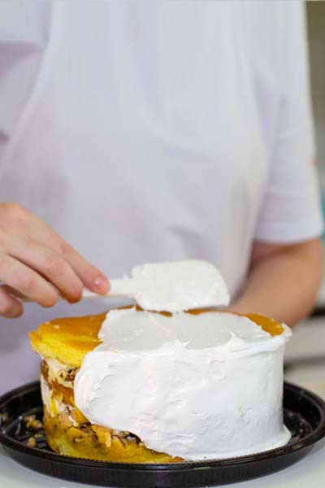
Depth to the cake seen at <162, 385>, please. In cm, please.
I'd estimate 100.9cm.

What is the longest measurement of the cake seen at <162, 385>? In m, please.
That's around 0.200m.

